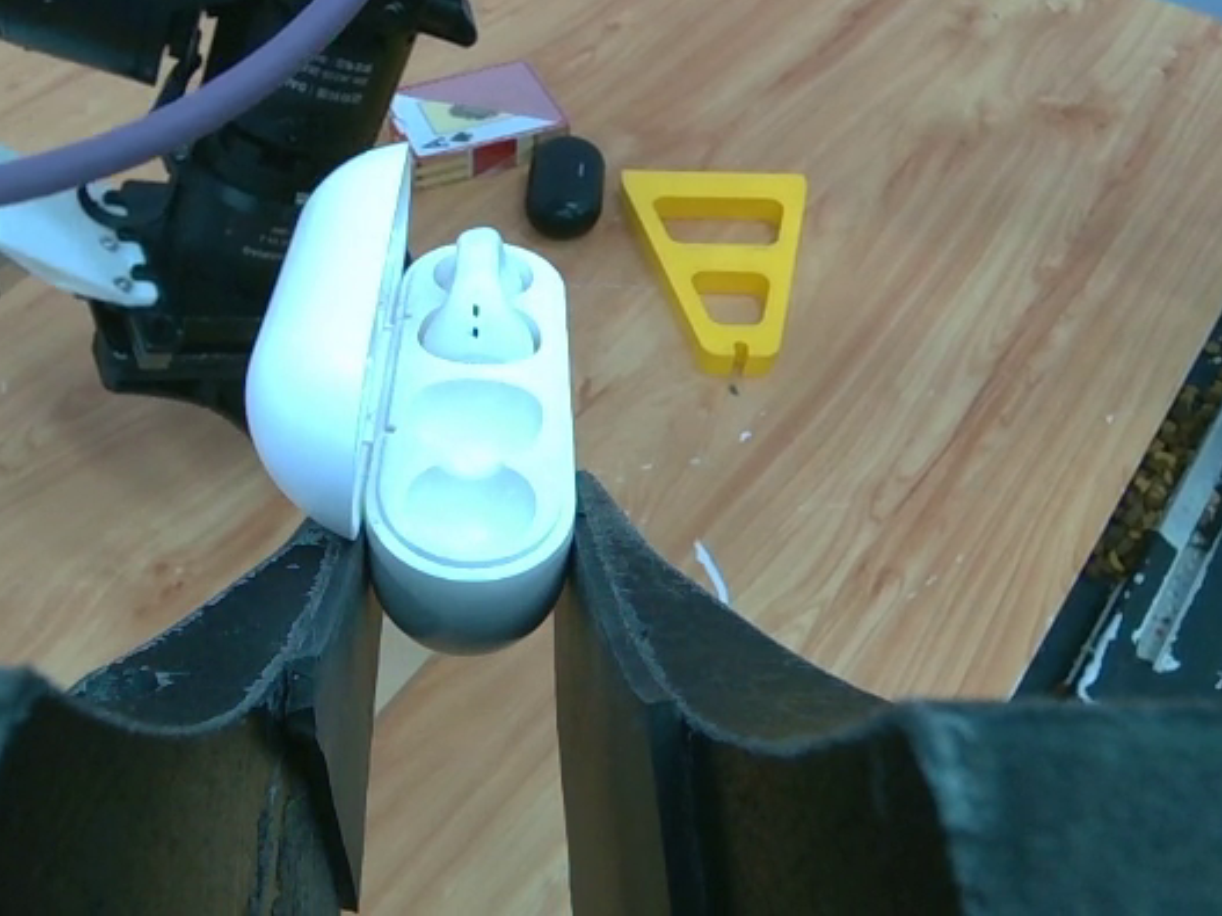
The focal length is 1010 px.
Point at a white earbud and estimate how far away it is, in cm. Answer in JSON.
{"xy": [474, 330], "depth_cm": 13.0}
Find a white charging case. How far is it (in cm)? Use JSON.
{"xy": [411, 441], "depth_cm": 11.6}
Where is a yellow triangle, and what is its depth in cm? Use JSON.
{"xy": [671, 195], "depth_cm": 51.4}
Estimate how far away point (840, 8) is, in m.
0.647
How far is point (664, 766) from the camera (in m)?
0.068
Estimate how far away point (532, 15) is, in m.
0.644
